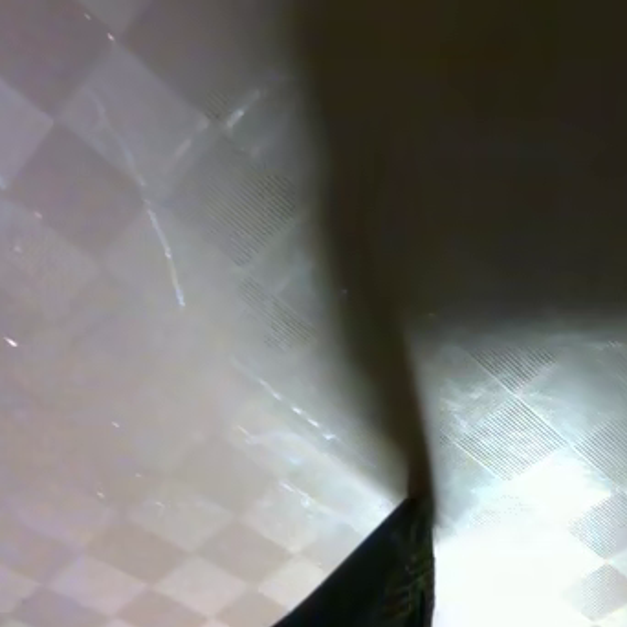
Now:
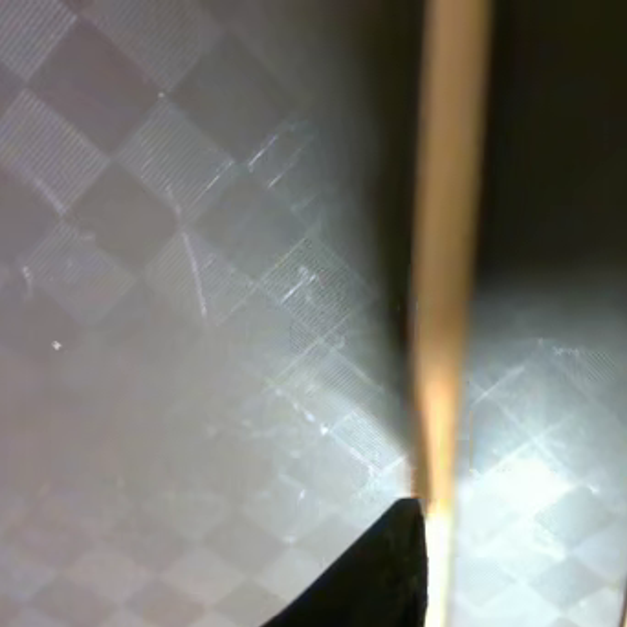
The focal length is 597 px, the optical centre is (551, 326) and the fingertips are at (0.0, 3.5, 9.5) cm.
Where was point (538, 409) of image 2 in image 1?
[575, 412]
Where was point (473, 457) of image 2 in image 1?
[497, 461]
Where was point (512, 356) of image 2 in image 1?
[544, 353]
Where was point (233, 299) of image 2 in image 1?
[217, 289]
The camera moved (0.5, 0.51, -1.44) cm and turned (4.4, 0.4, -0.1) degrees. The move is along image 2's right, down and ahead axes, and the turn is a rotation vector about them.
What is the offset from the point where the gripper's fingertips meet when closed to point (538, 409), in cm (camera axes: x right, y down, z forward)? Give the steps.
Same point in image 1: (575, 412)
Lens distortion: small
With the camera's turn undone = (575, 412) rotated by (-4.4, -0.4, 0.1) degrees = (571, 459)
Shift in y = 459 - 409 = 50 px
Pixels from centre = 459 - 326 = 133 px
Depth = (focal length * move down - pixels from centre * move ahead) / shift = (597 * 0.51 - 133 * (-1.44)) / 50 = (304.47 - (-191.52)) / 50 = 495.99 / 50 = 9.9 cm
Right of the camera = (x - centre x) * depth / focal length = (538 - 551) * 9.9 / 597 = -0.2 cm
Down from the camera = (y - centre y) * depth / focal length = (409 - 326) * 9.9 / 597 = 1.4 cm
Offset = (right, down, depth) - fingertips = (-0.2, 1.4, 9.9) - (0.0, 3.5, 9.5) = (-0.2, -2.1, 0.4) cm
Is that point where the fingertips would close? maybe
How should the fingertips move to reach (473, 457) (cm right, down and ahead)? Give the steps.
Same point in image 1: (497, 461)
Lens distortion: small
With the camera's turn undone = (497, 461) rotated by (-4.4, -0.4, 0.1) degrees = (491, 510)
Shift in y = 510 - 457 = 53 px
Pixels from centre = 510 - 326 = 184 px
Depth = (focal length * move down - pixels from centre * move ahead) / shift = (597 * 0.51 - 184 * (-1.44)) / 53 = (304.47 - (-264.96)) / 53 = 569.43 / 53 = 10.7 cm
Right of the camera = (x - centre x) * depth / focal length = (473 - 551) * 10.7 / 597 = -1.4 cm
Down from the camera = (y - centre y) * depth / focal length = (457 - 326) * 10.7 / 597 = 2.3 cm
Offset = (right, down, depth) - fingertips = (-1.4, 2.3, 10.7) - (0.0, 3.5, 9.5) = (-1.4, -1.2, 1.2) cm
Is that point where the fingertips would close? no
